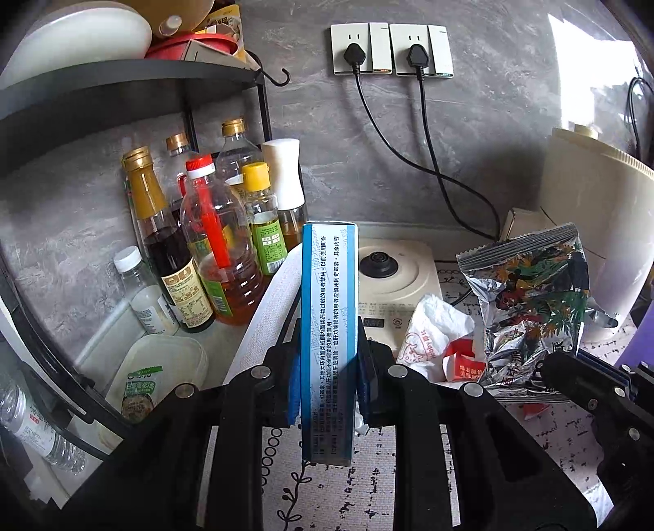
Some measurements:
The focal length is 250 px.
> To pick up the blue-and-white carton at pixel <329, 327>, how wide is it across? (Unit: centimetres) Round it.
2 cm
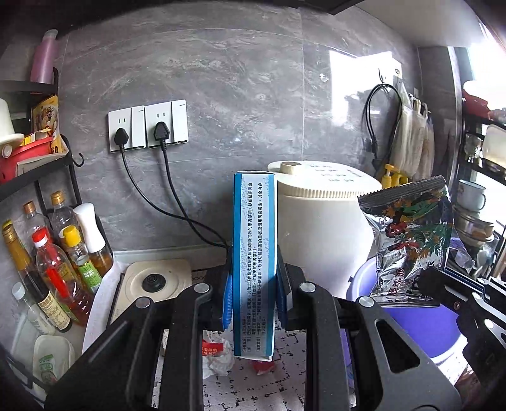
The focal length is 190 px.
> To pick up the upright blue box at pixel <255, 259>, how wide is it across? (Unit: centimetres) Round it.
2 cm
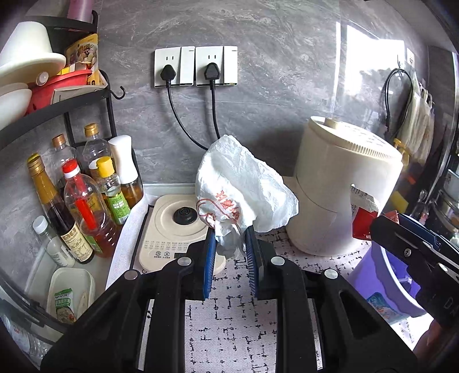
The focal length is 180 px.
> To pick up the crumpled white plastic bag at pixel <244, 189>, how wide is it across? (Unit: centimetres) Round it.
5 cm
